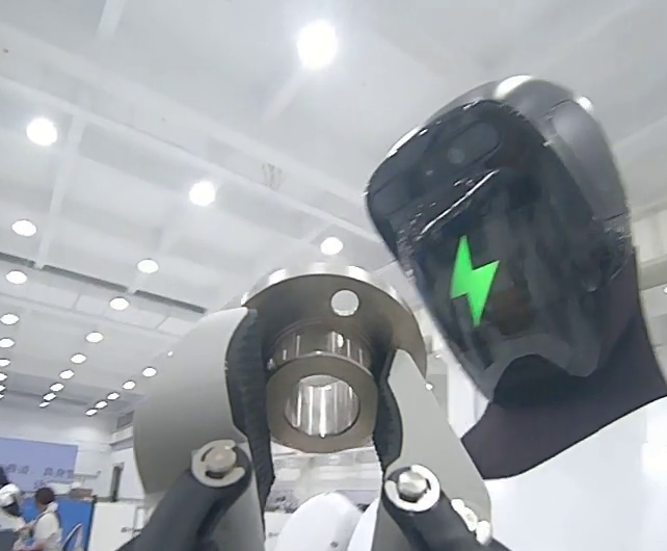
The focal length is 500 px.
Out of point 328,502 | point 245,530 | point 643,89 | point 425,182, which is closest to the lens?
point 245,530

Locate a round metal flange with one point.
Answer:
(335, 299)

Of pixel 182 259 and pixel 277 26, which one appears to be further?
pixel 182 259

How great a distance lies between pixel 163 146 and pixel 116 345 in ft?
12.249

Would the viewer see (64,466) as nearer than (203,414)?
No

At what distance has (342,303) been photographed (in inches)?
5.02

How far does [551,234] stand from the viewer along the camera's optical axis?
338 mm

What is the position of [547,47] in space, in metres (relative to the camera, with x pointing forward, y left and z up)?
(3.823, -1.512, 1.604)

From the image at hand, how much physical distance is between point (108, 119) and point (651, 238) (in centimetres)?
506.7

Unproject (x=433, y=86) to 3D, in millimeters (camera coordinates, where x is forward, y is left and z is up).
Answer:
(4188, -781, 1457)

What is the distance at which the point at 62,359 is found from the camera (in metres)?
7.041

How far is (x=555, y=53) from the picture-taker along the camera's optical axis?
3851 millimetres

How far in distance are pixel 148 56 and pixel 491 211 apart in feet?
15.069

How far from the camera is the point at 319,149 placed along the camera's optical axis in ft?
15.877

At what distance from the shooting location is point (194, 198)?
5251 mm

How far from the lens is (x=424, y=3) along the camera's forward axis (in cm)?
369.0

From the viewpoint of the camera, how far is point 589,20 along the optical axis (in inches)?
142.50

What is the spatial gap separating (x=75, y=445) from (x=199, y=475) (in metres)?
7.737
